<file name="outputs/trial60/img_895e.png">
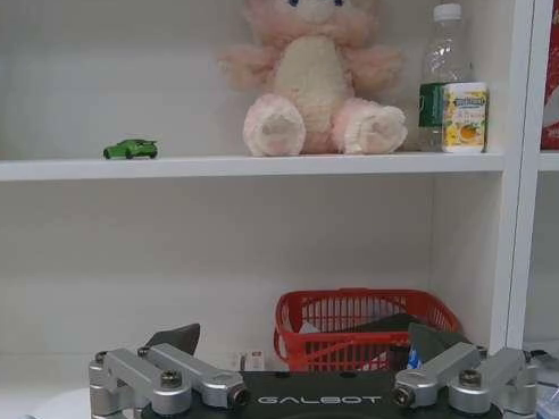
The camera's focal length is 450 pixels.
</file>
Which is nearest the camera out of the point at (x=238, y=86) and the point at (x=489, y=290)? The point at (x=489, y=290)
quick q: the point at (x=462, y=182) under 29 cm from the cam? Nope
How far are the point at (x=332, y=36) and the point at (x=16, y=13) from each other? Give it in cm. 49.0 cm
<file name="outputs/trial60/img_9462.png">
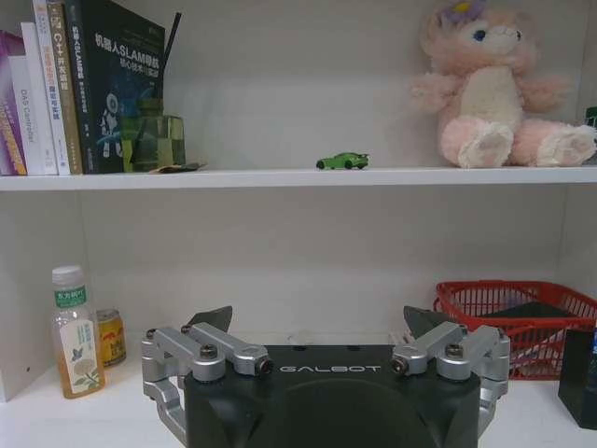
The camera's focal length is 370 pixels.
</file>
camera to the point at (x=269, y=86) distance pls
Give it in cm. 68.0 cm
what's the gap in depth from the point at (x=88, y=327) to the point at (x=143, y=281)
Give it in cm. 20.6 cm
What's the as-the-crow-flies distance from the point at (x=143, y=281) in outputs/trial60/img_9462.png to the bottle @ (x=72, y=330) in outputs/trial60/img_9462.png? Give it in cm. 22.3 cm
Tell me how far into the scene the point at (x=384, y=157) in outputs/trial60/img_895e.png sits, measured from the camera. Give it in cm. 48.0 cm
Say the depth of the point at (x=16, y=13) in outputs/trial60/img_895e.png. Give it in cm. 69.7 cm
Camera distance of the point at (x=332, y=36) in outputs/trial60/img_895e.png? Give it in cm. 59.1 cm
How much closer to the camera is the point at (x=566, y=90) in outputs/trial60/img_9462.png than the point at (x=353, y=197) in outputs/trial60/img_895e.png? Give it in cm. 17.1 cm
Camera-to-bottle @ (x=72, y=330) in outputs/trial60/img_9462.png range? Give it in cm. 54.9 cm
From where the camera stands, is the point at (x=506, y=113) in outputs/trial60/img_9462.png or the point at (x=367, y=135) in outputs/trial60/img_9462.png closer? The point at (x=506, y=113) in outputs/trial60/img_9462.png
